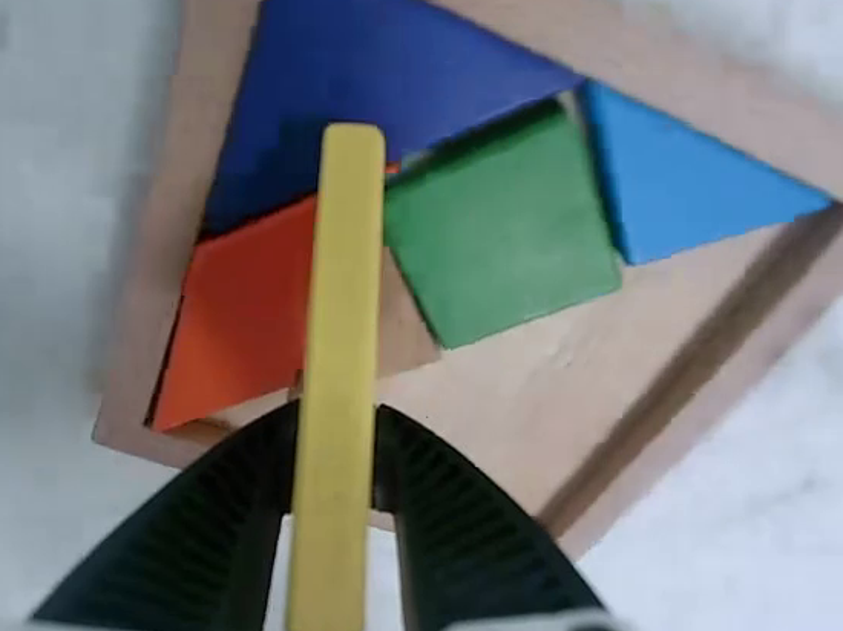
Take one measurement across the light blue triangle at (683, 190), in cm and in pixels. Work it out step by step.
Physical span ≈ 2.2 cm
Endpoints: (650, 260), (710, 138)
Span in the image = √((710 − 650)² + (260 − 138)²) = 136 px
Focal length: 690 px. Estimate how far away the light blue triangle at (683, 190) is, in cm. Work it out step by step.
Distance = focal length × physical span / span in the image = 690 × 2.2 / 136 = 11.2 cm
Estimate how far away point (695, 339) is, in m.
0.140
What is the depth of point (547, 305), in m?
0.126
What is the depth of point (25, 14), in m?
0.107
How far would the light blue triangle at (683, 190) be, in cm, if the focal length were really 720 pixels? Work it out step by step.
Distance = focal length × physical span / span in the image = 720 × 2.2 / 136 = 11.6 cm
